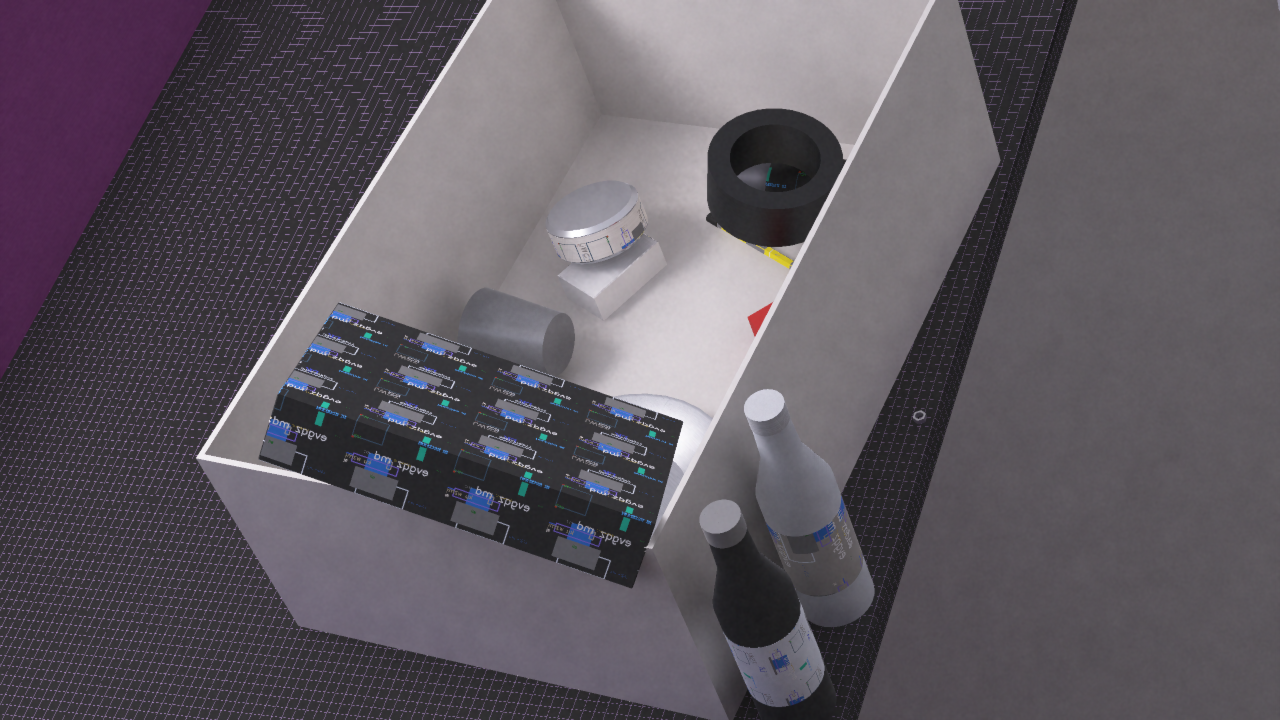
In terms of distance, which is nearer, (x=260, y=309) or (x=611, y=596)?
(x=611, y=596)

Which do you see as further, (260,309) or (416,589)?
(260,309)

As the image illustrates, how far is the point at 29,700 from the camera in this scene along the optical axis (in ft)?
7.921

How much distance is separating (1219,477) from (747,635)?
4.303ft

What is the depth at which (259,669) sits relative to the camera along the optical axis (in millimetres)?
2367

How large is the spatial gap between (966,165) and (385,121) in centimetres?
61.8

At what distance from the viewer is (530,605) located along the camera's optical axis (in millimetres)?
2186

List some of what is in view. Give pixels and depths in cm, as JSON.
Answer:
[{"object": "bottle", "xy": [807, 518], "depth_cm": 213.7}, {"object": "box", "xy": [475, 443], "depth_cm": 206.8}]

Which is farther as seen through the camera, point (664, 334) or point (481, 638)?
point (664, 334)

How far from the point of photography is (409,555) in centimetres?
220.6

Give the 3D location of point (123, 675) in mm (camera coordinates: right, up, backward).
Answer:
(-427, -261, -2404)

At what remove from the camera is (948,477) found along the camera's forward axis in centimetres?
337.0

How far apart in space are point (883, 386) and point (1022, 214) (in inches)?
51.14

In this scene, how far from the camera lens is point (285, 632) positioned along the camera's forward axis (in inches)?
93.91

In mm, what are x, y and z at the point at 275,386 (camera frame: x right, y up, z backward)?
(-288, -21, -2300)

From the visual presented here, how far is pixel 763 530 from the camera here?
2.200 meters

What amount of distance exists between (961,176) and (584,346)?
0.353 meters

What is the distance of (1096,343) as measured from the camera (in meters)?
3.442
